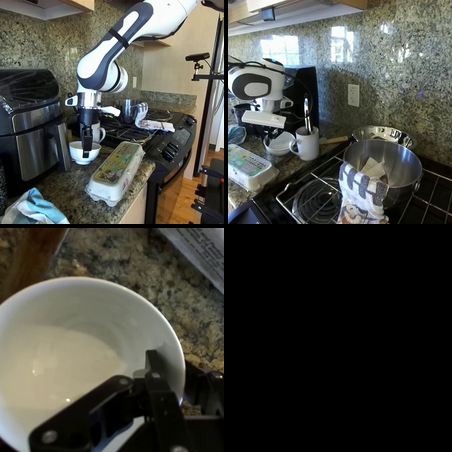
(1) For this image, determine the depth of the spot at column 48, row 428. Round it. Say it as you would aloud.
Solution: Nine centimetres
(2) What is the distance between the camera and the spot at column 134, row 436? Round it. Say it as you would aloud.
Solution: Nine centimetres
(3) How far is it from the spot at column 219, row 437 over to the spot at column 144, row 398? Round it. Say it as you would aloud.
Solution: Four centimetres
